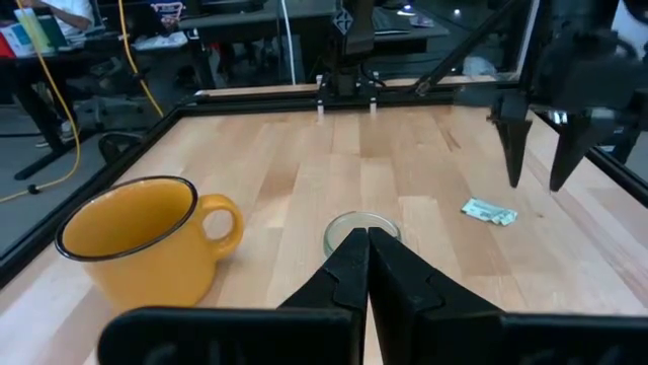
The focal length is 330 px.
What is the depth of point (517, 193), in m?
0.428
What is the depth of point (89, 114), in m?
3.182
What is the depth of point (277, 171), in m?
0.516
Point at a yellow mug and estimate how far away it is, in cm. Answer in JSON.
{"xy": [132, 233], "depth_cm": 32.6}
